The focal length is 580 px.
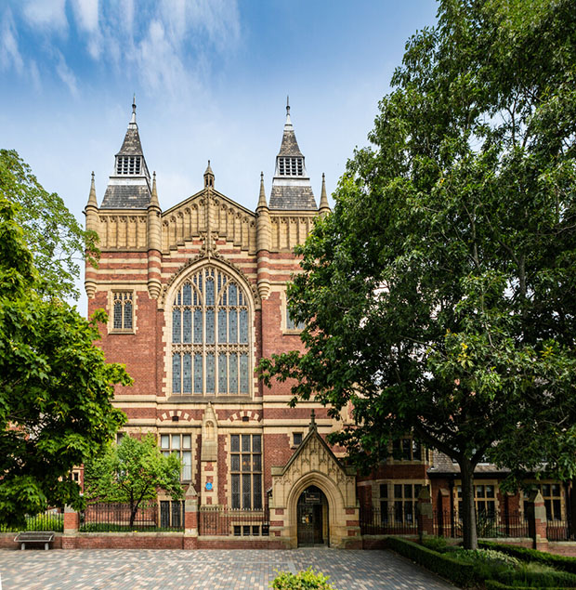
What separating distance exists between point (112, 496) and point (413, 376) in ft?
44.6

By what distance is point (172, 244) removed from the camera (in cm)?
3181

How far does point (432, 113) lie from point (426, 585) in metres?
13.6

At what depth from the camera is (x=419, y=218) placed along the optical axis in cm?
1580

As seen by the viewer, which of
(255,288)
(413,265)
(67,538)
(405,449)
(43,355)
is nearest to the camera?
(43,355)

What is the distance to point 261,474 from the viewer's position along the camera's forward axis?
29.3 meters

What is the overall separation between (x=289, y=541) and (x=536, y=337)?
42.0 feet

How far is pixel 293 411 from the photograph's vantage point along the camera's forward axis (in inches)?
1172

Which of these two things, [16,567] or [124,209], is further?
[124,209]

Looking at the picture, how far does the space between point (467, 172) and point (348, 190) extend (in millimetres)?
4885

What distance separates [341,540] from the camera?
22.6 meters

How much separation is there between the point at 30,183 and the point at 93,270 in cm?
690

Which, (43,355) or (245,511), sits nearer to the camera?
(43,355)

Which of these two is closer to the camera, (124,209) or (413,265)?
(413,265)

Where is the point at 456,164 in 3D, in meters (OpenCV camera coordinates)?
(4.40, -3.39, 15.08)

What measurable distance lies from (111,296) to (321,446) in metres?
14.2

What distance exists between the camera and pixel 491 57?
16297mm

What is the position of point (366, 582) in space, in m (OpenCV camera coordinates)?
(2.21, 8.07, 16.25)

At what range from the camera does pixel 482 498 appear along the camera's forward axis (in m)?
26.3

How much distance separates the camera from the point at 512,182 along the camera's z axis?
14391mm

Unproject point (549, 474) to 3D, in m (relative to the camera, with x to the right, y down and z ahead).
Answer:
(6.49, 4.45, 14.35)

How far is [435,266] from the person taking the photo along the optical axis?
1559cm

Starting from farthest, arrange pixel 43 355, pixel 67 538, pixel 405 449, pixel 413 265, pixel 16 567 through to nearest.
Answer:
pixel 405 449, pixel 67 538, pixel 16 567, pixel 413 265, pixel 43 355
